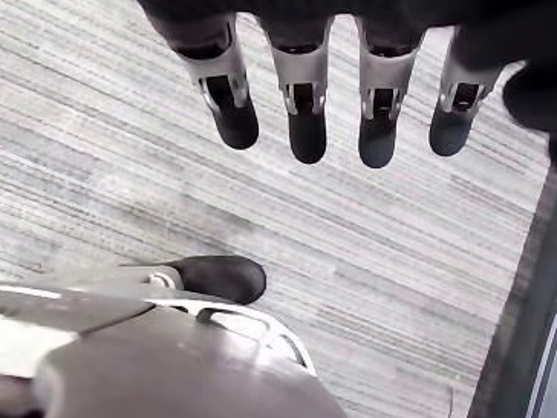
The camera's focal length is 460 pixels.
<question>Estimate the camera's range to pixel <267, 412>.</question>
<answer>That's 12 centimeters.</answer>
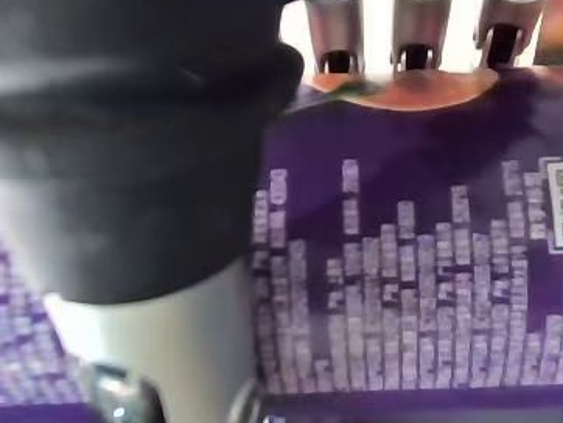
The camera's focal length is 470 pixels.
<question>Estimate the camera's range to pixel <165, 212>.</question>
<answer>That's 6 centimeters.</answer>
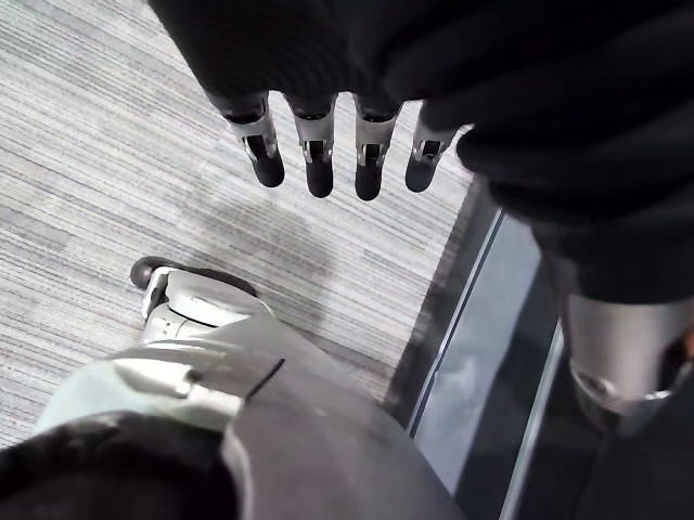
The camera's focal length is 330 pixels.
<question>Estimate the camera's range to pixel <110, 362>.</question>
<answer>That's 12 centimeters.</answer>
